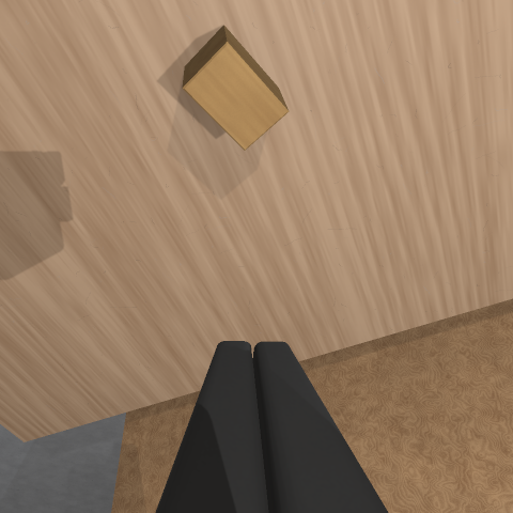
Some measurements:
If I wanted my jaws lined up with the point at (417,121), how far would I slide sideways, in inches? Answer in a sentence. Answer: Lining my fingers up with the point at (417,121) takes a sideways move of 5.3 inches to the right.
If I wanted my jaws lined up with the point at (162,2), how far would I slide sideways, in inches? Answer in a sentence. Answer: Lining my fingers up with the point at (162,2) takes a sideways move of 1.5 inches to the left.
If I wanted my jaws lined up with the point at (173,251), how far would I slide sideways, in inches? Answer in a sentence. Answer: Lining my fingers up with the point at (173,251) takes a sideways move of 1.6 inches to the left.
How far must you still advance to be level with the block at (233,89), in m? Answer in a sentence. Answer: Counting only the direction the gripper points, the block at (233,89) is ahead of the jaw tips by 0.194 metres.
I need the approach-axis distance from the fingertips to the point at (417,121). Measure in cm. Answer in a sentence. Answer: In the gripper's forward direction, the gap from the tips to the point at (417,121) measures 24.6 centimetres.
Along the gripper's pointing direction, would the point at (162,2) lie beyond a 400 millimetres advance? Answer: No
